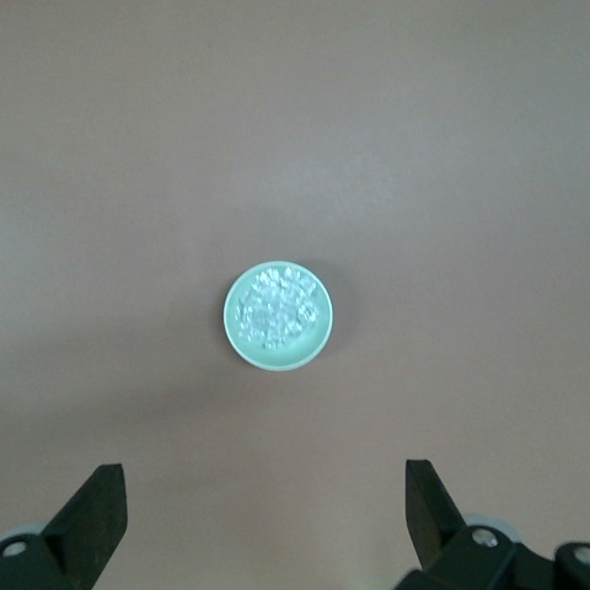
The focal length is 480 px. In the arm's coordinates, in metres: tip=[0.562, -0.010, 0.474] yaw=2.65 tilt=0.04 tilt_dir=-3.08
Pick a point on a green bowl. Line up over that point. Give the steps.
Green bowl: pixel (293, 355)
Where the gripper would land: (274, 310)
Offset right in the picture ≈ 0.022 m
Offset up in the picture ≈ -0.056 m
Picture right, in the arm's axes = (cos(yaw), sin(yaw)) = (cos(2.65), sin(2.65)) = (-0.882, 0.472)
Picture up, in the arm's axes = (-sin(yaw), cos(yaw)) = (-0.472, -0.882)
Move = offset right × picture right + offset up × picture up = 0.022 × (-0.882, 0.472) + (-0.056) × (-0.472, -0.882) = (0.007, 0.060) m
New position = tip + move = (0.562, -0.010) + (0.007, 0.060) = (0.569, 0.050) m
Distance to move = √(0.007² + 0.060²) = 0.060 m
Already lined up (within 0.02 m)? 0.060 ≥ 0.02, so no
